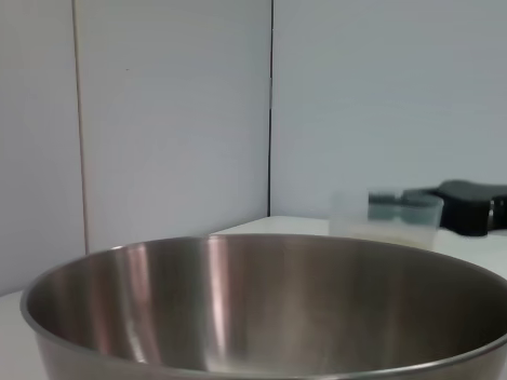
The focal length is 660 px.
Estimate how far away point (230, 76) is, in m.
0.87
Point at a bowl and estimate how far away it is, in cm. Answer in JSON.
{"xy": [274, 366], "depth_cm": 39.8}
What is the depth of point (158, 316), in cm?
39.2
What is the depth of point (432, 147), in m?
0.84
